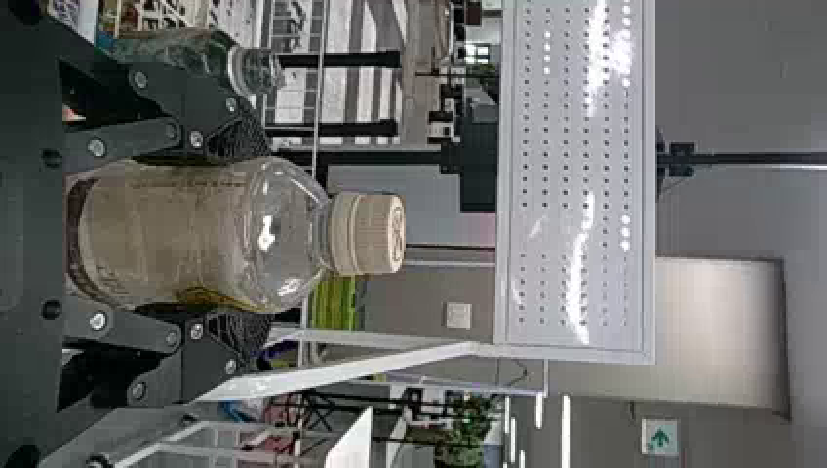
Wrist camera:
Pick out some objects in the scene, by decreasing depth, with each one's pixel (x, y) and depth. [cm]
- green exit sign: [660, 437]; 271.9 cm
- white wall switch: [459, 314]; 213.7 cm
- white perforated metal panel: [576, 209]; 52.2 cm

